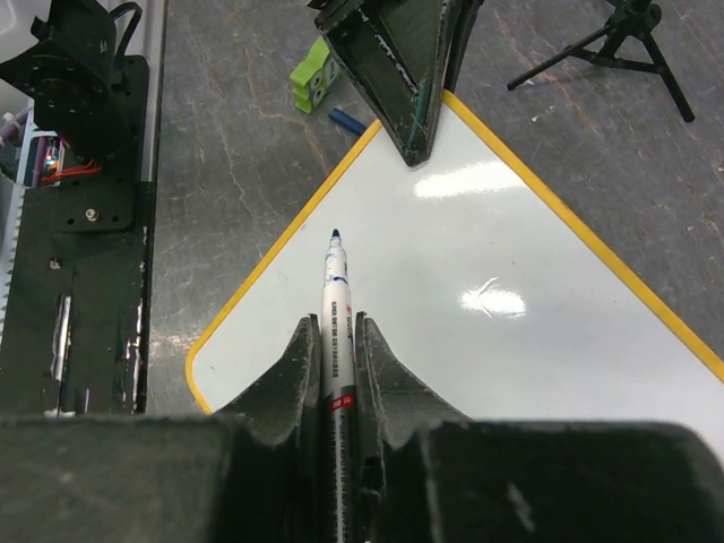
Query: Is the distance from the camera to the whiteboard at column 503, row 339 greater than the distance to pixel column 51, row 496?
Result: yes
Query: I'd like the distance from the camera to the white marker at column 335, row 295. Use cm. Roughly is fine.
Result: 16cm
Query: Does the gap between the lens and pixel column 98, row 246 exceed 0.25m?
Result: yes
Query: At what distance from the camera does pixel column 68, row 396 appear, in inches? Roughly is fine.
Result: 15in
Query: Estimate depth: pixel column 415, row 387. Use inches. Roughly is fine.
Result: 4in
